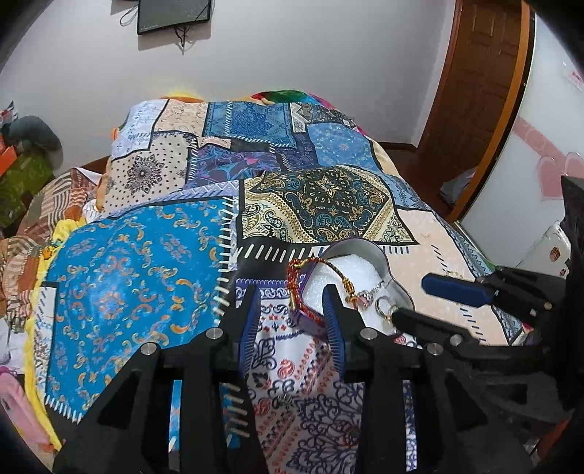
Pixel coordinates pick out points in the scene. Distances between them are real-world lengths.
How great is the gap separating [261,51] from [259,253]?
1.353 meters

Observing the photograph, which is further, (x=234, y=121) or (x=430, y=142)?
(x=430, y=142)

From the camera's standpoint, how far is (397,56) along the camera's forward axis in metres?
1.189

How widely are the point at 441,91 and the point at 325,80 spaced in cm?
112.7

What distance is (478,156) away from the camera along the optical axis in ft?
4.084

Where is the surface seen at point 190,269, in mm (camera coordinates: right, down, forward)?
(-98, 34, 199)

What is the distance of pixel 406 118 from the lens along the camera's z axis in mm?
1712

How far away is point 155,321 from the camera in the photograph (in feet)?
0.497

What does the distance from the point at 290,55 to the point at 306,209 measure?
52.40 inches

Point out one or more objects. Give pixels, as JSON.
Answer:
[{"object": "wooden door", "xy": [478, 91]}, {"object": "bracelet", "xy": [292, 277]}]

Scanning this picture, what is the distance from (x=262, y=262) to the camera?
0.659ft

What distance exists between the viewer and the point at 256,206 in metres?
0.233

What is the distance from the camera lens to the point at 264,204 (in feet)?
0.764

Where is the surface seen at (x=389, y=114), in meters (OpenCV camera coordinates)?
(0.848, -1.054, 1.628)

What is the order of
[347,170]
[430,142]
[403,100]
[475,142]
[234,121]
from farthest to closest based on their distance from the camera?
[430,142] → [403,100] → [475,142] → [234,121] → [347,170]

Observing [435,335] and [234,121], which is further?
[234,121]

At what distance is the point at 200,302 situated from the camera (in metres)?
0.177

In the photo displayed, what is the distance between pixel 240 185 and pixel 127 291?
184 millimetres
